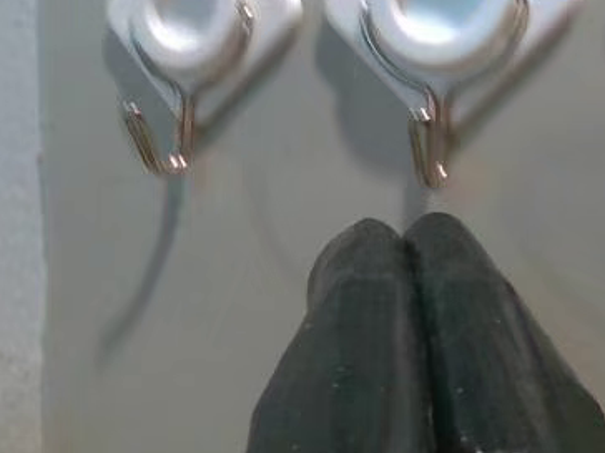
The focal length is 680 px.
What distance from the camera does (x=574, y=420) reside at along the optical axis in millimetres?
61

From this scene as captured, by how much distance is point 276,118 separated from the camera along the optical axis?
0.142m

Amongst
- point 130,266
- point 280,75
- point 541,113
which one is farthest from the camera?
point 130,266

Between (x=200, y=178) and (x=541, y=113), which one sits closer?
(x=541, y=113)

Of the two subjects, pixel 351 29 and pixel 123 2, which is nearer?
pixel 351 29

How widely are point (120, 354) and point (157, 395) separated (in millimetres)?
14

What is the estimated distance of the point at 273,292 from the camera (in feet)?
0.484

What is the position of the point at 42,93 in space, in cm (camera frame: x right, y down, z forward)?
(-6.6, -3.4, 17.4)

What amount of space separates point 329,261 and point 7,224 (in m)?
0.124

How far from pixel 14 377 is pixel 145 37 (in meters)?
0.101

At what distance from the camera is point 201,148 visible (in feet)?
0.497

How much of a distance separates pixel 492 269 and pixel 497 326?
0.062ft

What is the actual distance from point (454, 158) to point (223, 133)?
0.172 ft

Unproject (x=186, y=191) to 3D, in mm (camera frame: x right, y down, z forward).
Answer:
(-26, -8, 155)

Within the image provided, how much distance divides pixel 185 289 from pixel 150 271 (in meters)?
0.011

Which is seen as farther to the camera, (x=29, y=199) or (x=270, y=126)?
(x=29, y=199)

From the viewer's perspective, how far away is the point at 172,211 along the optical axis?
0.517 ft

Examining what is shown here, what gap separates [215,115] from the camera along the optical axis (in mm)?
149

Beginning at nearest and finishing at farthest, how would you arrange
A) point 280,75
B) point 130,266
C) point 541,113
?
point 541,113 → point 280,75 → point 130,266

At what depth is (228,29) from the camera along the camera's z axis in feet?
0.465

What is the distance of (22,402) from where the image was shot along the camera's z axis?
0.188 metres

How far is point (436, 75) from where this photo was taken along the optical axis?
0.124m

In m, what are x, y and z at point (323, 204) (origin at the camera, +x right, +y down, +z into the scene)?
(0.004, -0.004, 0.139)
